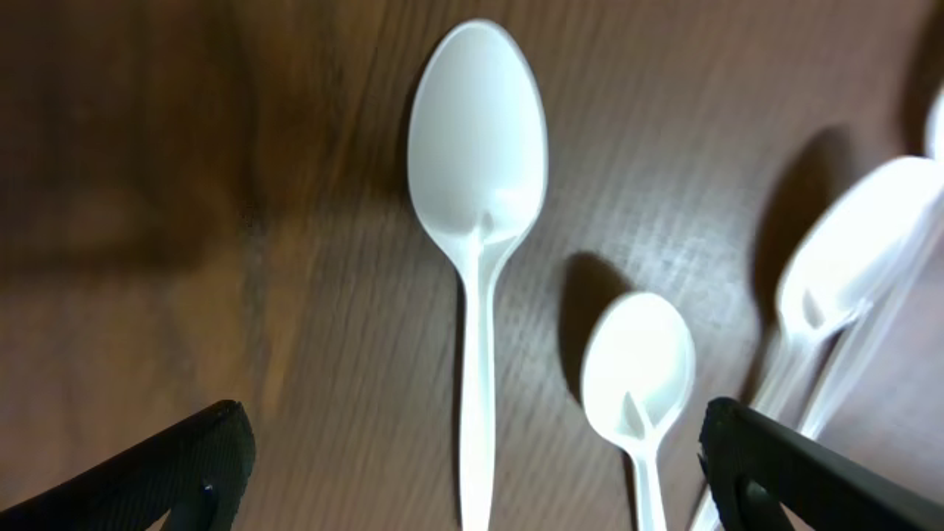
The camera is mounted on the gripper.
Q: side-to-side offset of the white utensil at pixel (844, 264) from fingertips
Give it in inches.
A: Maybe 5.0 inches right.
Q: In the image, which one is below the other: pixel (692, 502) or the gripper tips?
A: In the image, pixel (692, 502) is below the gripper tips.
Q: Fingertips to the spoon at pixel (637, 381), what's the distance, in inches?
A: That's about 3.4 inches.
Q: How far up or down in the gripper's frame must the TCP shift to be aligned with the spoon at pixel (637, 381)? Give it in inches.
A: Shift 1.2 inches down.
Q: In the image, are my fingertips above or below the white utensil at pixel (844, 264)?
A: In the image, the fingertips are below the white utensil at pixel (844, 264).
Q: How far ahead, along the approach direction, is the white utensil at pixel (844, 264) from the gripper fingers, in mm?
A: 75 millimetres.
